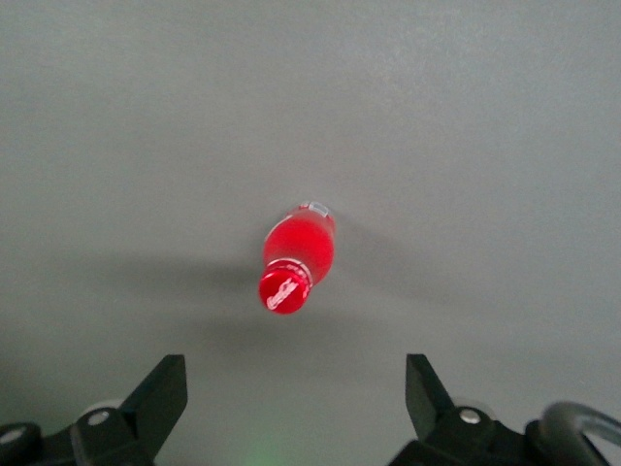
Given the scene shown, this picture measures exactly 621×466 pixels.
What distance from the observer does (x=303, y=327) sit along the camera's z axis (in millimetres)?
397

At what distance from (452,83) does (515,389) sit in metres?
0.329

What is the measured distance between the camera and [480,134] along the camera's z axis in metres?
0.351

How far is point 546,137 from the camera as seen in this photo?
0.350m

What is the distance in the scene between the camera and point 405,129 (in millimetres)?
353

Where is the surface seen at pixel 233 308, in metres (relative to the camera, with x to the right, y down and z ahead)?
(-0.086, 0.079, 0.395)

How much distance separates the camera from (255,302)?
1.288 ft

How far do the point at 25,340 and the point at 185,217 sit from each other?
0.776 feet

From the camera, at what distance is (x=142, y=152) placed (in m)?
0.365

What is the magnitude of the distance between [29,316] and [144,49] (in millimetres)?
309

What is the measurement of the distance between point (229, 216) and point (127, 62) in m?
0.172

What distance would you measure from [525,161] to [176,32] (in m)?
0.350

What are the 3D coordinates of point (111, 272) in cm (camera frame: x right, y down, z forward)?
(-21.4, 4.1, 39.1)

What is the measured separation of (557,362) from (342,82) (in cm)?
36.8

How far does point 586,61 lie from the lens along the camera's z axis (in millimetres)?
336

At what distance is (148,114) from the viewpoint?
357mm

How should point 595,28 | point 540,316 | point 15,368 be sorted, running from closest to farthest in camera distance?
1. point 595,28
2. point 540,316
3. point 15,368

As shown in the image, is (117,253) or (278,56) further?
(117,253)

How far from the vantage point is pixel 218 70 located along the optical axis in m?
0.347

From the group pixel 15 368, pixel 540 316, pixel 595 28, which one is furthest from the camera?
pixel 15 368

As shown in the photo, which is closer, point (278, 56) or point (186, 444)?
point (278, 56)

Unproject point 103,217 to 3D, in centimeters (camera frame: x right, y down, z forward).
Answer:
(-21.6, -1.6, 37.9)

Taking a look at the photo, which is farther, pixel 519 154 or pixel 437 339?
pixel 437 339
